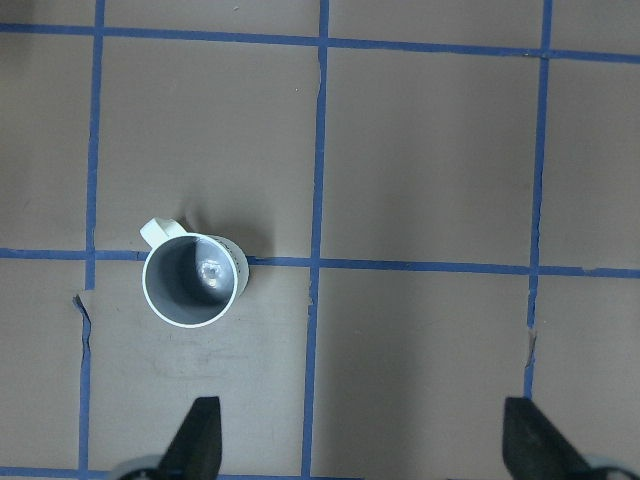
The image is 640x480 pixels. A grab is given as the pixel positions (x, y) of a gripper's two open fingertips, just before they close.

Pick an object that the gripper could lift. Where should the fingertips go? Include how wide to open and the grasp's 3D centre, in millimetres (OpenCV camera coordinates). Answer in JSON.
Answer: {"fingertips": [[197, 330], [241, 246]], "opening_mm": 90, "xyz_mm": [-97, 44, 439]}

